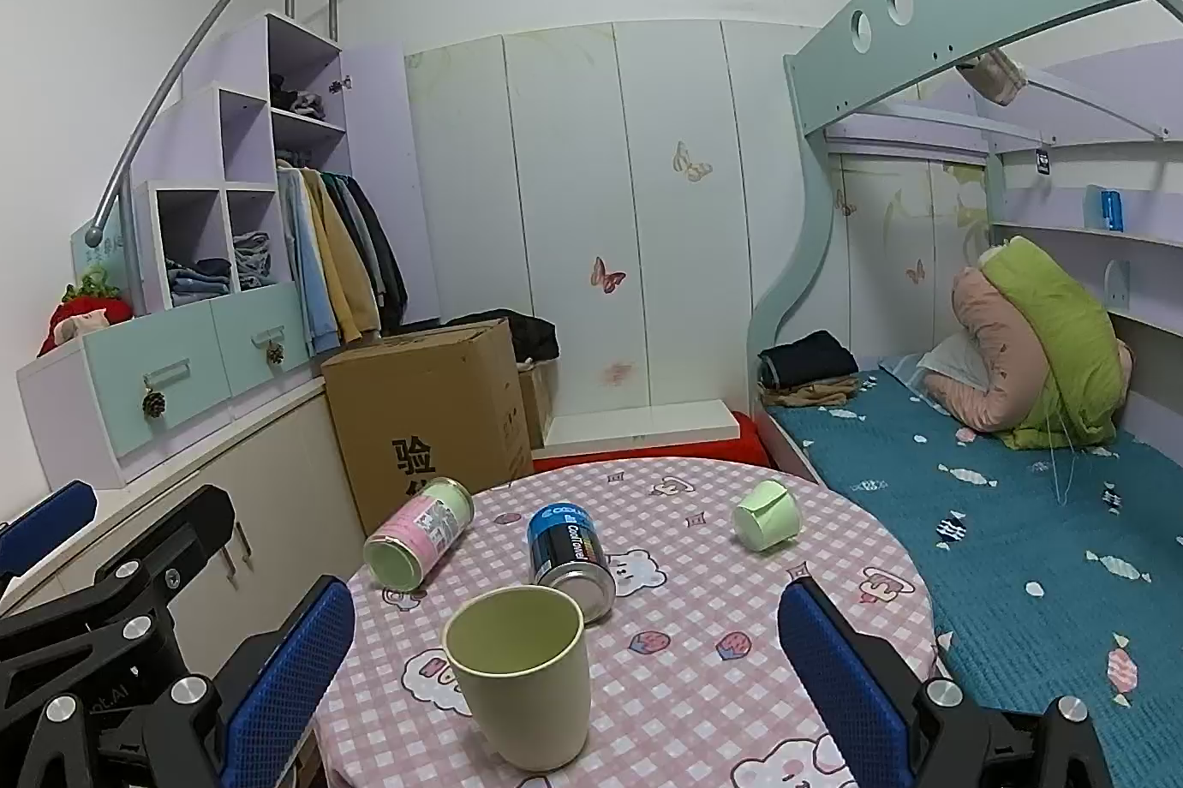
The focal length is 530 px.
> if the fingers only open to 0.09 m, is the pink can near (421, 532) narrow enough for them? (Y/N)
Y
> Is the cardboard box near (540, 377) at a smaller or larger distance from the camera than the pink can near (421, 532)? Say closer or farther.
Farther
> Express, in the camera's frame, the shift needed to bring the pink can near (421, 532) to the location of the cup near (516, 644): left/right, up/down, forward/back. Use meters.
Right by 0.110 m, down by 0.036 m and back by 0.189 m
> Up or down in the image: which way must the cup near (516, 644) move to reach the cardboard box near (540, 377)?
Up
